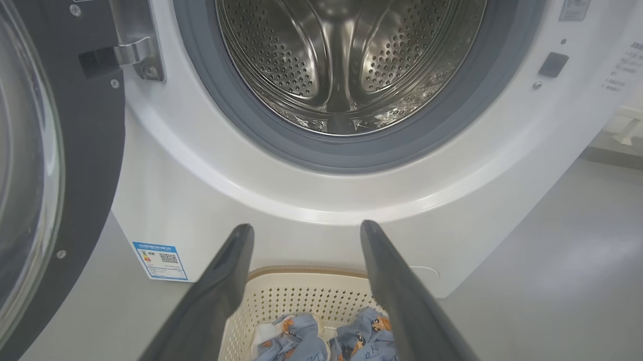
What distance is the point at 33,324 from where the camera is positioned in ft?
0.648

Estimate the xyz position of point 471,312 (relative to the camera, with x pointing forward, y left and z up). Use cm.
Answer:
(55.8, -31.9, -28.2)

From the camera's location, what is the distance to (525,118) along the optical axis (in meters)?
0.313

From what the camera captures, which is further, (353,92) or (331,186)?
(353,92)

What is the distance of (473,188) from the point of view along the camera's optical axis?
14.03 inches

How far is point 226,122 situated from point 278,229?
16.8 centimetres

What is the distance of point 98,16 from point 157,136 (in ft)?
0.410

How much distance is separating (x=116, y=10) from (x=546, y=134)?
1.455ft

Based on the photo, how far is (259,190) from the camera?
0.369 meters

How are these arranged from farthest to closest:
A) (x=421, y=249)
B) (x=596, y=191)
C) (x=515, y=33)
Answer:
(x=596, y=191) > (x=421, y=249) > (x=515, y=33)

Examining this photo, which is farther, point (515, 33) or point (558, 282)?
point (558, 282)

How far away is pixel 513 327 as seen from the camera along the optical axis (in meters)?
0.545

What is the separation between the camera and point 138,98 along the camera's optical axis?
28.1cm

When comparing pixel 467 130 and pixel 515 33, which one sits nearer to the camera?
pixel 515 33

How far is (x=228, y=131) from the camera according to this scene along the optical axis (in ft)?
1.039

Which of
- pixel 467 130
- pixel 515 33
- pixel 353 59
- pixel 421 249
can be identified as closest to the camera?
pixel 515 33

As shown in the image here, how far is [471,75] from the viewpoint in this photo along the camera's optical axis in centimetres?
30.0

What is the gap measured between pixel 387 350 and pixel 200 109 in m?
0.403

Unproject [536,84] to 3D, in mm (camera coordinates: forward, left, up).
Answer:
(292, -227, 102)

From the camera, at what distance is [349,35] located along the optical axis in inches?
22.28

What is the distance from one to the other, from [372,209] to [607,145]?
1.560 meters

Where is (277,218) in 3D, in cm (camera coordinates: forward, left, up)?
(37.9, 6.2, -5.5)

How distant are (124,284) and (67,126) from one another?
424 millimetres
